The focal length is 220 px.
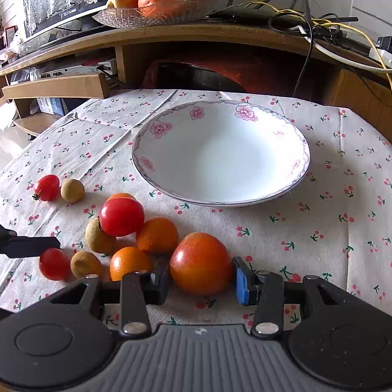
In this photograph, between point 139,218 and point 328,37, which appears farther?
point 328,37

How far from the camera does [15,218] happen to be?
0.205m

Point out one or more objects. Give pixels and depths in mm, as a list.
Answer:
- bowl [296,178]: 177 mm
- red tomato [121,216]: 154 mm
- oranges [156,235]: 158 mm
- apple [200,263]: 132 mm
- matt woven tablecloth [349,229]: 176 mm

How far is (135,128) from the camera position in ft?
1.004

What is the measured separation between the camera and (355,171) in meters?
0.228

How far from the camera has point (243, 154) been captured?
0.809 ft

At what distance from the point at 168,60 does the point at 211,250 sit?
428 mm

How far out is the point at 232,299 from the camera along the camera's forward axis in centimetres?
14.7

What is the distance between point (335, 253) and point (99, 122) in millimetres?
369

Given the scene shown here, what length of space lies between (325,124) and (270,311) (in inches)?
12.19

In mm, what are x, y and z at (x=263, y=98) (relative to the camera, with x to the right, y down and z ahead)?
(107, -159, 327)

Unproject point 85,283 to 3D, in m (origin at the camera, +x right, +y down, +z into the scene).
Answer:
(-0.044, 0.034, 0.077)

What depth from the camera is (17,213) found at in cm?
21.0

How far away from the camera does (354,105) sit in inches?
10.75

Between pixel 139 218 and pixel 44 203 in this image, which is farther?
pixel 44 203

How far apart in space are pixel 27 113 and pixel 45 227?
3.000ft

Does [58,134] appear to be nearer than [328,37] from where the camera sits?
No

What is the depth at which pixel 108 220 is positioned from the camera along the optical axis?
155 mm
